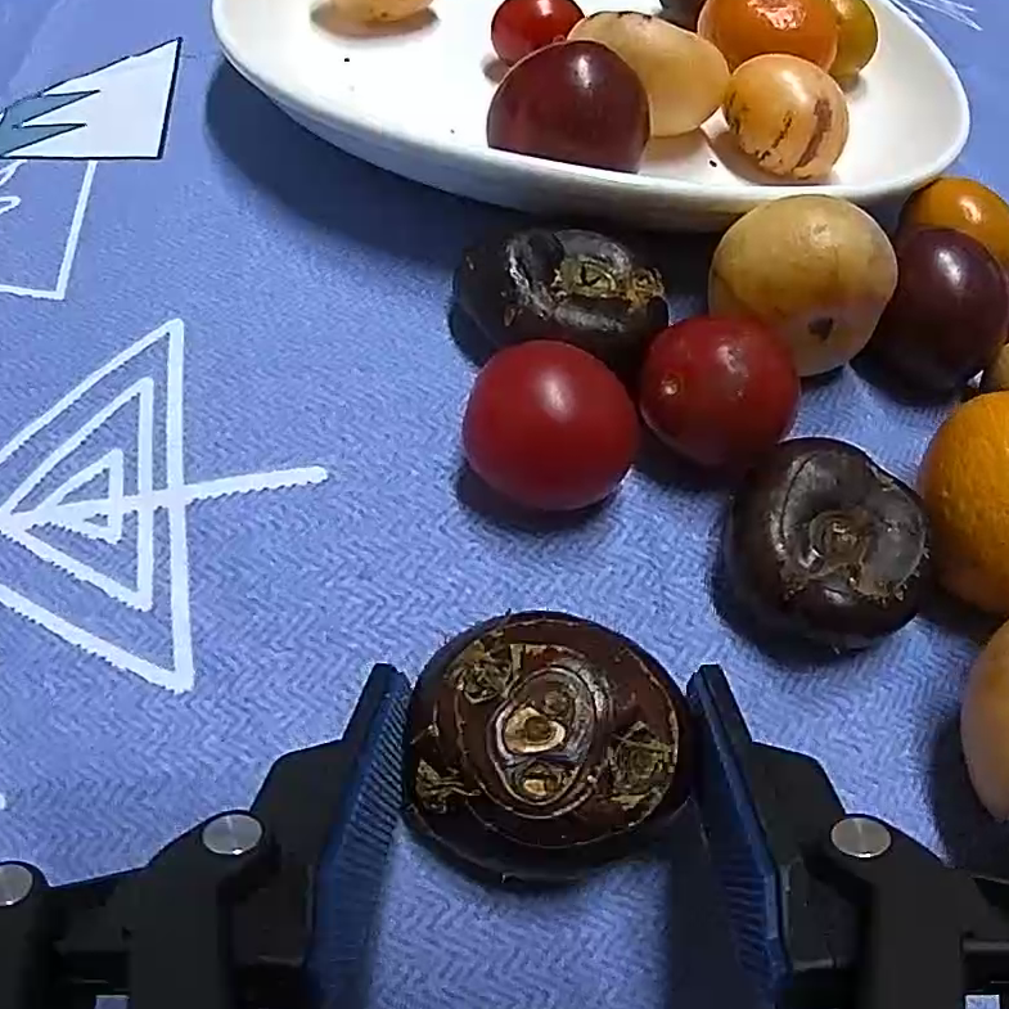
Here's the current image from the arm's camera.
Question: need width of the dark brown round fruit located at <549, 733>
(in cm)
Answer: Approx. 4.0 centimeters.

Question: Which one is more in the foreground, the dark brown round fruit located at <549, 733> or the white plate located at <400, 100>?
Answer: The dark brown round fruit.

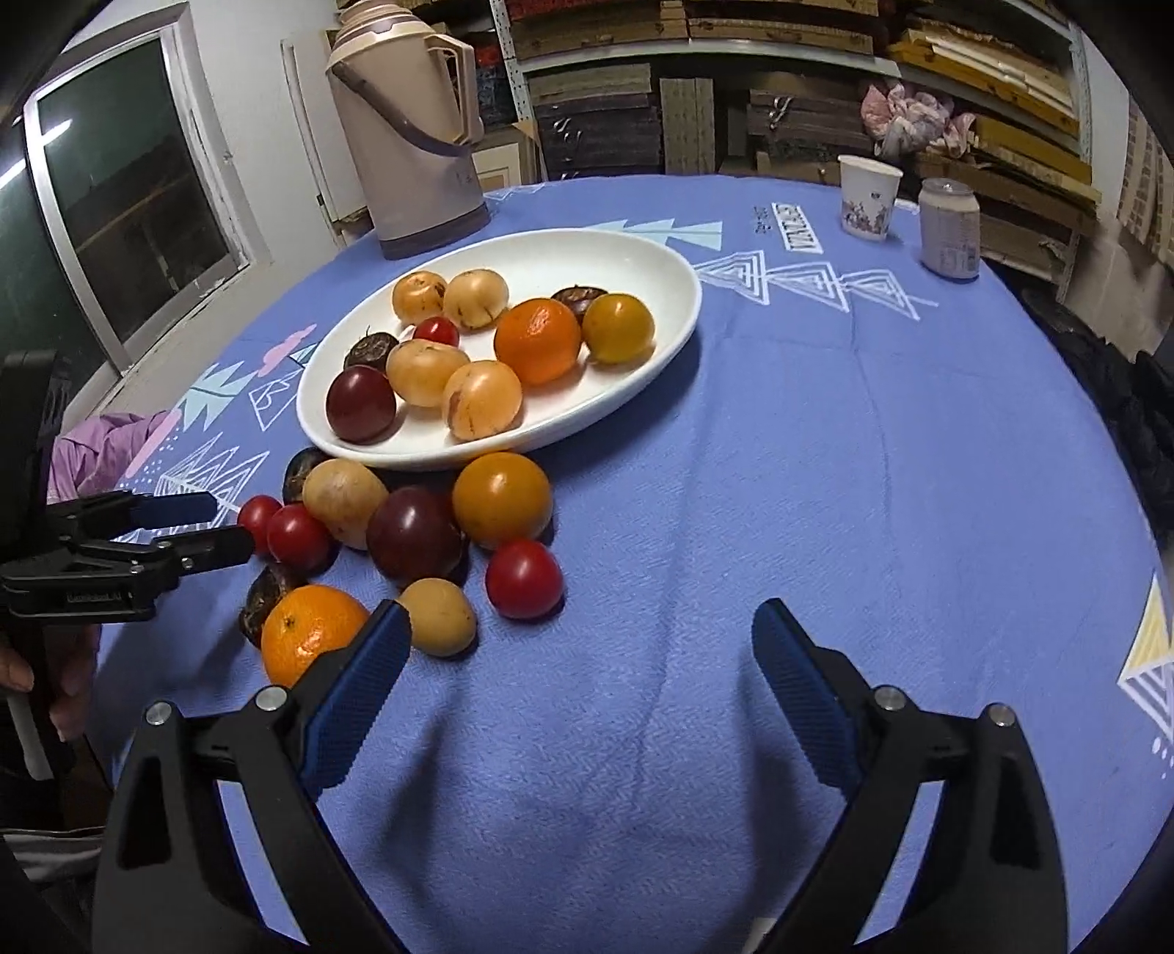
Question: Which one is more in the foreground, the paper cup located at <870, 183> or the cherry tomato located at <523, 577>?
Answer: The cherry tomato.

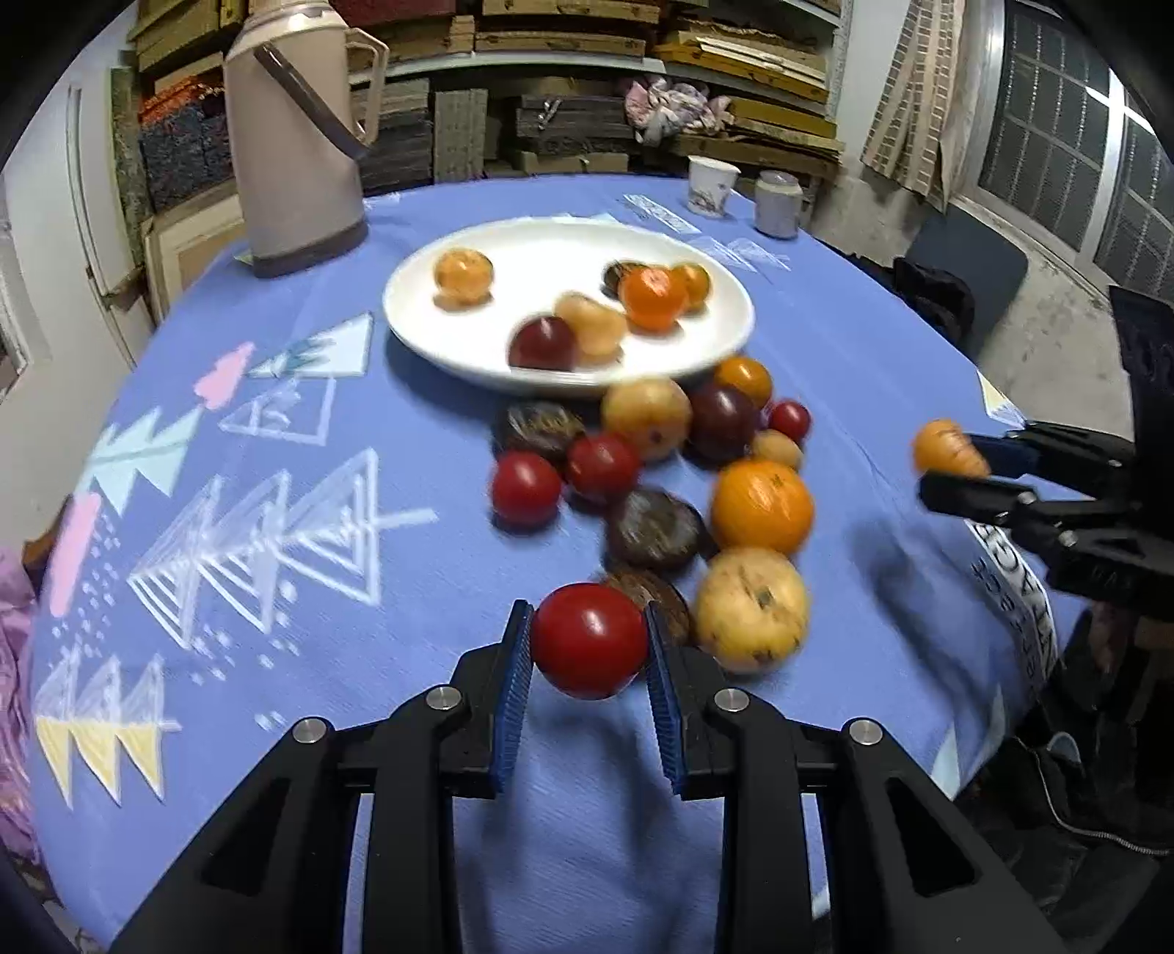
Question: Which one is more in the foreground, the dark brown round fruit located at <654, 531> or the small red tomato located at <588, 637>?
Answer: The small red tomato.

